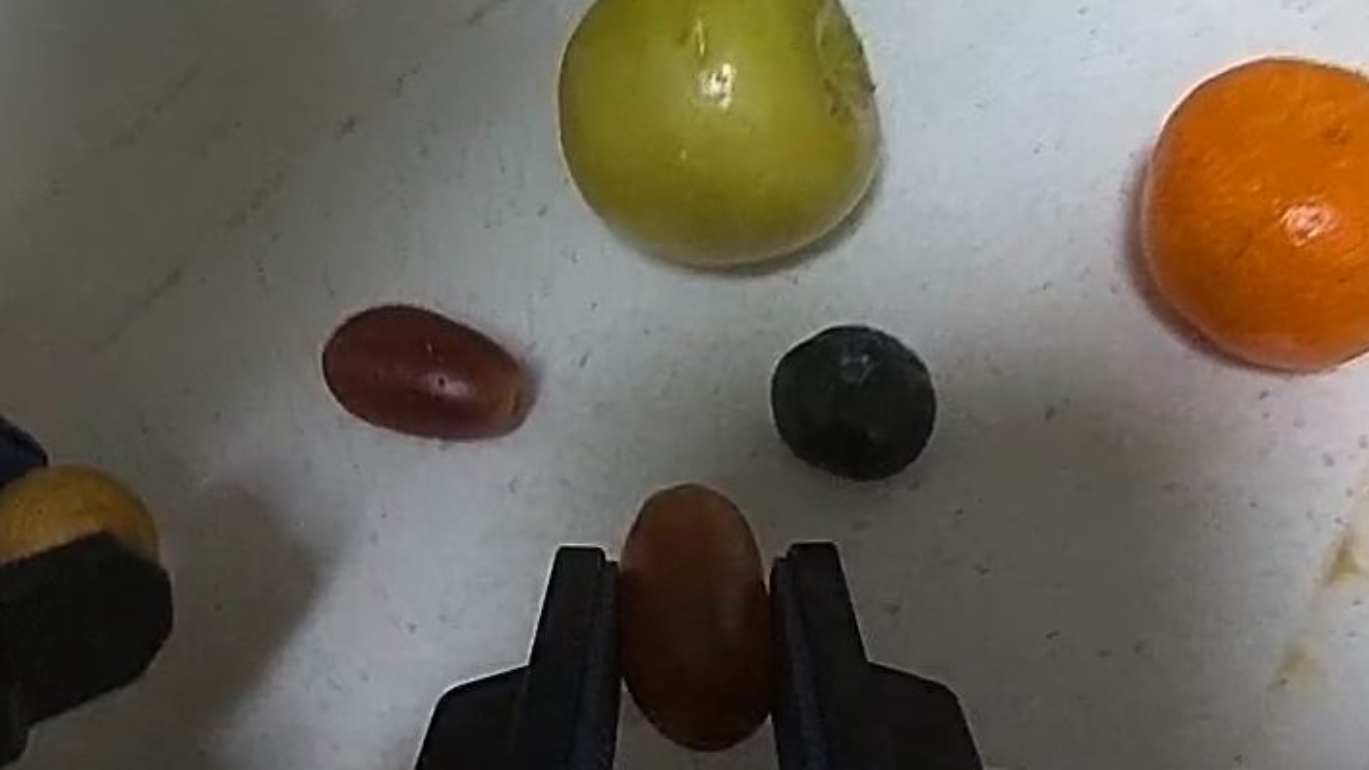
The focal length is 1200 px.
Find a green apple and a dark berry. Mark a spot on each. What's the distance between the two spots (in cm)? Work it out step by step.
Green apple: pixel (712, 86), depth ≈ 15.8 cm
Dark berry: pixel (851, 391), depth ≈ 15.6 cm
Offset across the image ≈ 4.4 cm
Depth offset = 15.8 - 15.6 = 0.2 cm
Straight-line distance = √(offset across the image² + depth offset²) = √(4.4² + 0.2²) = 4.4 cm
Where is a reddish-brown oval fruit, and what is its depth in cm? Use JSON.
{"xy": [691, 556], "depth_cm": 12.2}
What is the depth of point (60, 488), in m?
0.122
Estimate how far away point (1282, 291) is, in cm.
14.2
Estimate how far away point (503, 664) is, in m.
0.152
